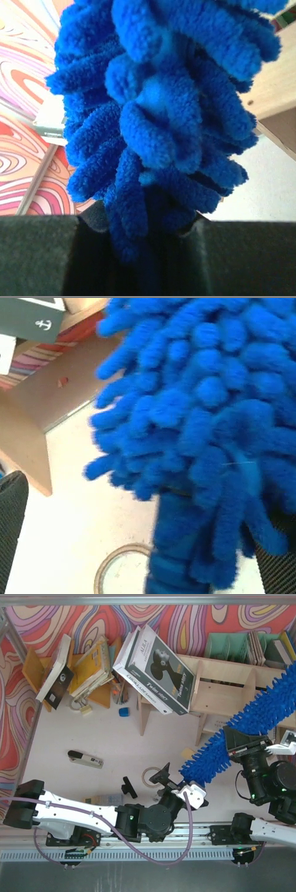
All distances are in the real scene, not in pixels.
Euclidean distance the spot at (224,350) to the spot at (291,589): 7 centimeters.
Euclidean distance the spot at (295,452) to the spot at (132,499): 42 centimeters.
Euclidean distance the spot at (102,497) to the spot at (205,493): 44 centimeters.
